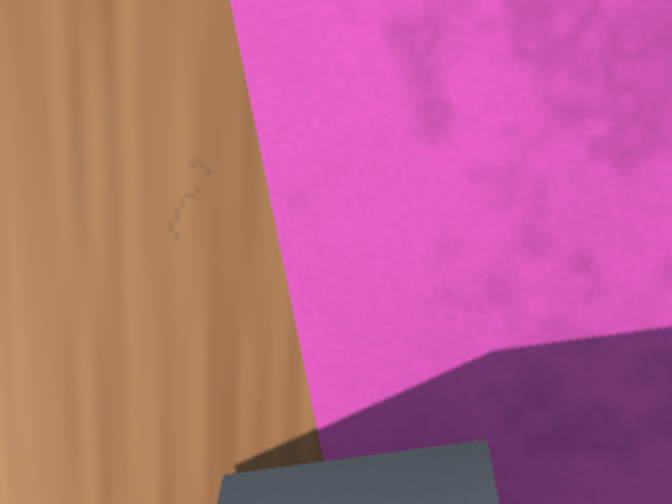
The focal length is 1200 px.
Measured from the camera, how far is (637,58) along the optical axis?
0.118m

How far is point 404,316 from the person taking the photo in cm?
12.8

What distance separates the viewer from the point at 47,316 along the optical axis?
0.424 ft

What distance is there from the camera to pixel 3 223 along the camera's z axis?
126 mm

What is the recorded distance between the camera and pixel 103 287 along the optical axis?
0.128 metres

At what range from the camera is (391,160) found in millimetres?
122

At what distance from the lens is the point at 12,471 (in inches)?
5.33
